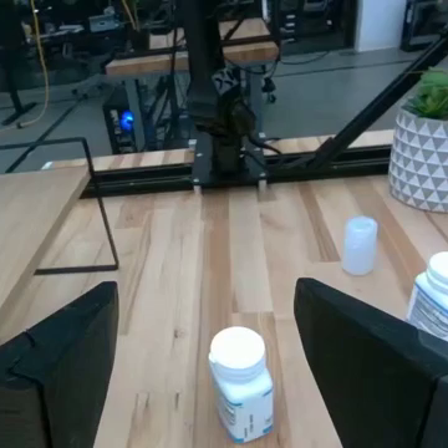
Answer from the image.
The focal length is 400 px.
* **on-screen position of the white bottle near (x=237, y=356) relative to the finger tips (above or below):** Below.
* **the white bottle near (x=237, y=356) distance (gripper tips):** 0.19 m.
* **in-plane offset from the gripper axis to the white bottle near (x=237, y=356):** 0.04 m to the right and 0.13 m down.
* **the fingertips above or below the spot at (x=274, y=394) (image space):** Above.
